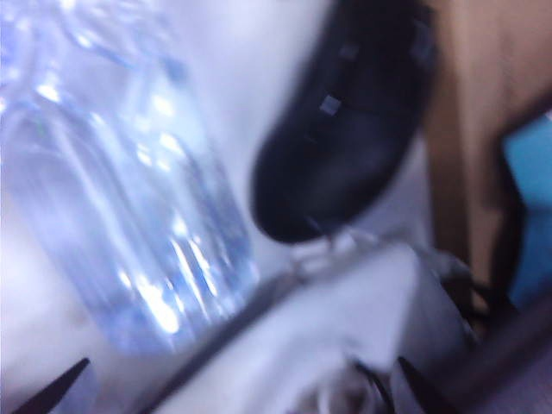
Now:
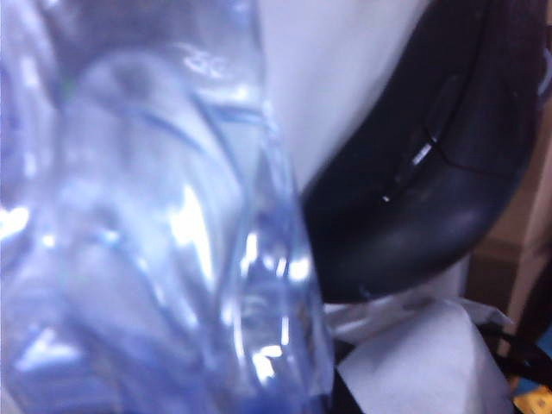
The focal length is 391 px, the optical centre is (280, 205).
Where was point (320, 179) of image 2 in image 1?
[271, 138]
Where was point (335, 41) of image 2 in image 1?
[269, 33]
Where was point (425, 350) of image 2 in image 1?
[373, 273]
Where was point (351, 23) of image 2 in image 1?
[280, 19]
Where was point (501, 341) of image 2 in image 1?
[472, 291]
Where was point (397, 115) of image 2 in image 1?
[319, 81]
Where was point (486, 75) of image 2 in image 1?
[377, 44]
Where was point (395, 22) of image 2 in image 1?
[317, 17]
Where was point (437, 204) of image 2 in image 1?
[354, 143]
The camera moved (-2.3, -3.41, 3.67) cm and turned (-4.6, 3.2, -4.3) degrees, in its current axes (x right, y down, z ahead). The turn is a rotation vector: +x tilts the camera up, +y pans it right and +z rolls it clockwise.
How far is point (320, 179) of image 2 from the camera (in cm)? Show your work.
In image 1: (271, 138)
Lens distortion: small
With the camera's turn undone = (271, 138) rotated by (4.6, -3.2, 4.3) degrees = (255, 104)
Disparity in y = 104 - 179 = -75 px
Pixels from centre = 104 - 205 = -101 px
Depth = (focal length * move down - pixels from centre * move ahead) / disparity = (391 * (-3.41) - (-101) * 3.67) / (-75) = (-1333.31 - (-370.67)) / (-75) = -962.64 / (-75) = 12.8 cm
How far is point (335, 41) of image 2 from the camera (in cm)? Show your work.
In image 1: (269, 33)
Lens distortion: small
With the camera's turn undone = (269, 33) rotated by (4.6, -3.2, 4.3) degrees = (261, -8)
Disparity in x = 261 - 335 = -74 px
Pixels from centre = 261 - 280 = -19 px
Depth = (focal length * move right - pixels from centre * move ahead) / disparity = (391 * (-2.3) - (-19) * 3.67) / (-74) = (-899.3 - (-69.73)) / (-74) = -829.57 / (-74) = 11.2 cm
